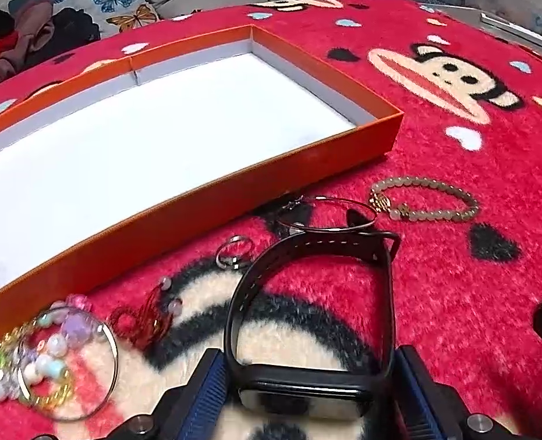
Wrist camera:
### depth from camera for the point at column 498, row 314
~15.0 centimetres

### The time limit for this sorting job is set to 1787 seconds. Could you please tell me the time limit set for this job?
The time limit for this job is 1787 seconds.

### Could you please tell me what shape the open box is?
Rectangular, with low sides

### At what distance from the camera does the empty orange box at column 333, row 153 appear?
~19.5 centimetres

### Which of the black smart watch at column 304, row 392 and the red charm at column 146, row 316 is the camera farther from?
the red charm

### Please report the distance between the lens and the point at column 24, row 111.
~25.4 centimetres

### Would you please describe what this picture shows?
A black smart watch, several bracelets and other small pieces of jewellery lie beside an empty orange box with a white inside, on a red fluffy blanket with cartoon monkey faces and hearts.

